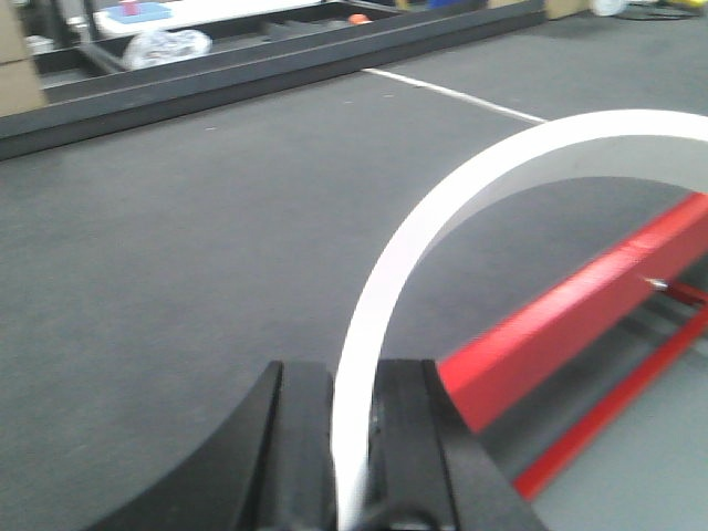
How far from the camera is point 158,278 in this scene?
660 mm

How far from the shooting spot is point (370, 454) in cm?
9.8

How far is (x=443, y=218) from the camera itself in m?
0.134

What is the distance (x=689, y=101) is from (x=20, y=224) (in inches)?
45.72

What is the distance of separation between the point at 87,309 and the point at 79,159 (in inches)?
19.60

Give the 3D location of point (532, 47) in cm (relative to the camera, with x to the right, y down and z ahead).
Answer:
(51.9, -52.7, 148.5)

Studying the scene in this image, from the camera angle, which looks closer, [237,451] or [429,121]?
[237,451]

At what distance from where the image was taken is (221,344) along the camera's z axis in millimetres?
549

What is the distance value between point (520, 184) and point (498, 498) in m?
0.089

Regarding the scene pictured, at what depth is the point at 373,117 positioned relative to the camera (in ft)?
3.606

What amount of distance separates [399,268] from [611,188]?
73.2 centimetres

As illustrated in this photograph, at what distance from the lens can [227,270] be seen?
665 mm

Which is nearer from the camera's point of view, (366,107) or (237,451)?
(237,451)

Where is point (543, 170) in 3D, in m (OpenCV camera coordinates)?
(0.054, -0.019, 0.146)

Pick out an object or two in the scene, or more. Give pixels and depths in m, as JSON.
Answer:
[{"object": "white curved strip", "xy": [430, 221], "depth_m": 0.133}]

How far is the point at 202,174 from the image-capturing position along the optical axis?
92.0cm

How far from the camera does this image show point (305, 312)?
583mm

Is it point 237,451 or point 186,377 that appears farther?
point 186,377
